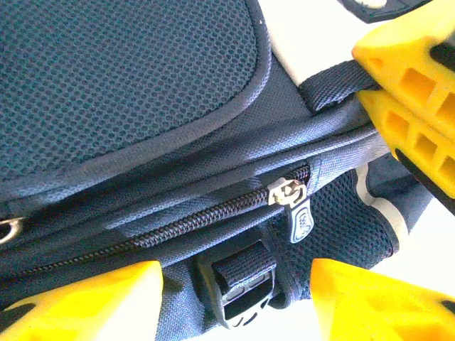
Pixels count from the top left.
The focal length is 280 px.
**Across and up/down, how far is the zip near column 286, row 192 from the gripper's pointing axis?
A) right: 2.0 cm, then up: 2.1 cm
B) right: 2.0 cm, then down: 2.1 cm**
A)

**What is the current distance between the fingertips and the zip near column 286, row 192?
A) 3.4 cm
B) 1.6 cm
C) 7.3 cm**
A)

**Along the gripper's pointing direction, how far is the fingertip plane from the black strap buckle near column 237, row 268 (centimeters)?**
0.8 cm.

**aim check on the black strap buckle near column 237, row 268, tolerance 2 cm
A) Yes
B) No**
A)

